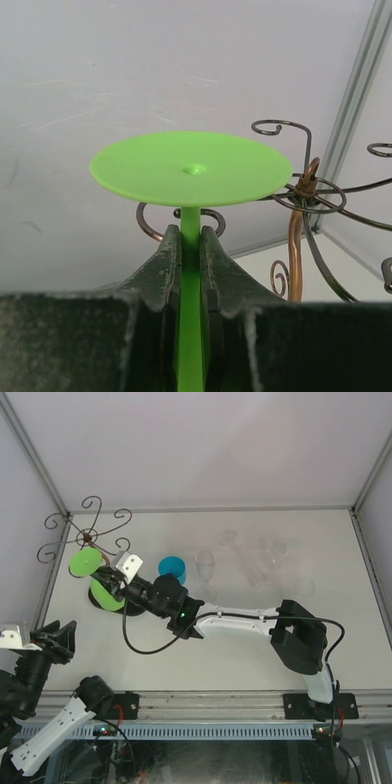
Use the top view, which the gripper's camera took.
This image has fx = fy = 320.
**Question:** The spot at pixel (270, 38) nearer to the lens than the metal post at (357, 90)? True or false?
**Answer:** True.

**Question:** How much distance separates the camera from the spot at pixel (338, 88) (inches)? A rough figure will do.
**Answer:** About 25 inches from the camera.

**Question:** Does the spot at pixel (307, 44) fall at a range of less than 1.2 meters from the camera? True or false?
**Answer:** True.

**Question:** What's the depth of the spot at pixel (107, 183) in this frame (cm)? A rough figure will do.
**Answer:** About 11 centimeters from the camera.

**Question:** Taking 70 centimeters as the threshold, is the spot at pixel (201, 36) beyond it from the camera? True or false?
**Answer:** False.

